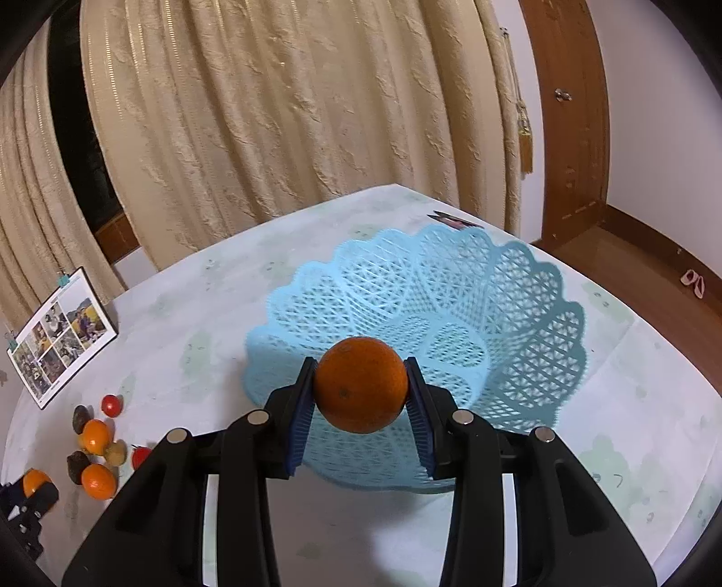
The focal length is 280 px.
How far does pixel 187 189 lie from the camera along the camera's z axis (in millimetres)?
522

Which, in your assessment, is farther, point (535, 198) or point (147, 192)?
point (535, 198)

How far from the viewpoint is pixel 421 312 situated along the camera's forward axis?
0.23 meters

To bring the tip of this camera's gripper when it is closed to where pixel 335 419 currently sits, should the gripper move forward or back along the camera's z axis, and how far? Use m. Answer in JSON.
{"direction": "back", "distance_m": 0.029}

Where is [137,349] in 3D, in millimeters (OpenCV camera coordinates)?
(-311, 75, 294)

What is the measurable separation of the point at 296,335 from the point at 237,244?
0.31 metres

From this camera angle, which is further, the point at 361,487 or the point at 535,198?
the point at 535,198

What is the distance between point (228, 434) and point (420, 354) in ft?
0.50

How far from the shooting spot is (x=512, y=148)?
0.70 metres

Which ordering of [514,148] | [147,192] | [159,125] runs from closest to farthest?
[159,125], [147,192], [514,148]

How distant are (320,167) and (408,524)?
66.4 cm

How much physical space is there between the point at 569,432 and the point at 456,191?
796 millimetres

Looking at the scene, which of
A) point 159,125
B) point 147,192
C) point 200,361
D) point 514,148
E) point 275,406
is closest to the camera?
point 275,406

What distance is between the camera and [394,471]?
106mm

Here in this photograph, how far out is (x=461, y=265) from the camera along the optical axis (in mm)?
224

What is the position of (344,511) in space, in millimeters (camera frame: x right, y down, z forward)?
(-8, 122, 121)

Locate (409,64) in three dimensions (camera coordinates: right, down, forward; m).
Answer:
(0.141, -0.630, 0.551)

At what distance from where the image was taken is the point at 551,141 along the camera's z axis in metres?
0.96

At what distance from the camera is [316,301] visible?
224 millimetres

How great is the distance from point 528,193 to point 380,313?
4.064ft

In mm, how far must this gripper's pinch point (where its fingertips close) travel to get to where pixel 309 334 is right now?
90

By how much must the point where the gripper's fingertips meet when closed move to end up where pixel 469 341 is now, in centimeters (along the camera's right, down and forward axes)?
(8.1, -0.3, 6.4)

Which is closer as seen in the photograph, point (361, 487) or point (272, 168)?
point (361, 487)

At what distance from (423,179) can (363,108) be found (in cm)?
27.5

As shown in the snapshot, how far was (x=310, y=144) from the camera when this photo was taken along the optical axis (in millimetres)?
573

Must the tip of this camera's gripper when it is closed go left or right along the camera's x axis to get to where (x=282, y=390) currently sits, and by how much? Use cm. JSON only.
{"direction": "left", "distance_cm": 2.8}

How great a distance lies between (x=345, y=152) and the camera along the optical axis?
0.70 m
